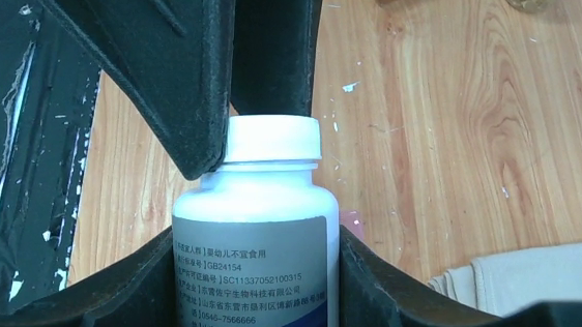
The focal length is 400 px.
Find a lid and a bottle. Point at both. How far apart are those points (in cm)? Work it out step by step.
Lid: at (258, 138), depth ≈ 10.3 cm
Bottle: at (256, 233), depth ≈ 9.9 cm
Offset in the image plane ≈ 2.4 cm
Depth offset = 10.3 − 9.9 = 0.4 cm
Total distance = √(offset in the image plane² + depth offset²) = √(2.4² + 0.4²) = 2.4 cm
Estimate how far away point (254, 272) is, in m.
0.099
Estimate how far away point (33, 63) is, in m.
0.361
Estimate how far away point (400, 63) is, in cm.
37.5
